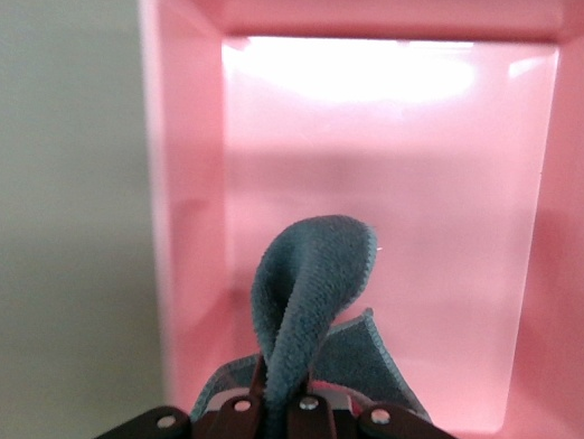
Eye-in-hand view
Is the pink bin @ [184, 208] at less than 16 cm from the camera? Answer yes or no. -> No
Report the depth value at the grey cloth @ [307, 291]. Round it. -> Approximately 14 cm
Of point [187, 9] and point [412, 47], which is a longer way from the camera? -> Point [412, 47]
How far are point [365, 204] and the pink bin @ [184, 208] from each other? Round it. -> Approximately 13 cm
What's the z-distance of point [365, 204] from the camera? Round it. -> Approximately 31 cm
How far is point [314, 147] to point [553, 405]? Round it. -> Approximately 24 cm
